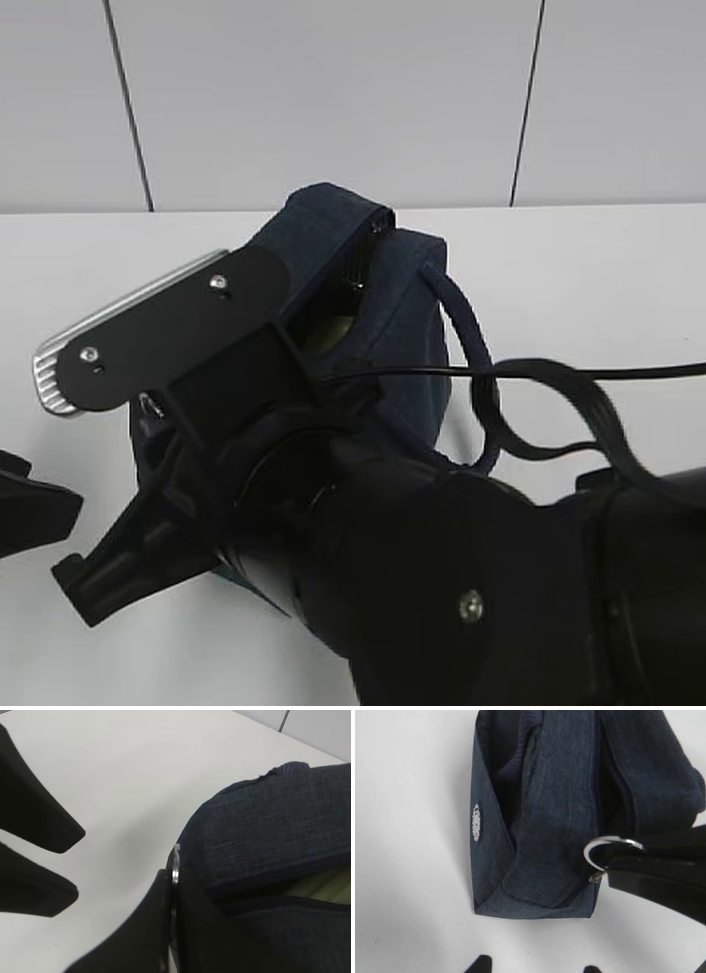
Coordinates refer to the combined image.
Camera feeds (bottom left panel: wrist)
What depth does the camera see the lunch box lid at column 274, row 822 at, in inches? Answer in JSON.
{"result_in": 6}
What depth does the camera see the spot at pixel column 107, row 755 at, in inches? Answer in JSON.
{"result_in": 18}
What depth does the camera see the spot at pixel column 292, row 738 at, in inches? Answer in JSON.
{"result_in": 21}
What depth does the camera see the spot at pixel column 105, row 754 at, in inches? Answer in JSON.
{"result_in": 18}
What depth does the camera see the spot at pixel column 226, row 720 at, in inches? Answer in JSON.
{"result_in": 21}
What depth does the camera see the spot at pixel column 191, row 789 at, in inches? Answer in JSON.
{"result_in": 16}
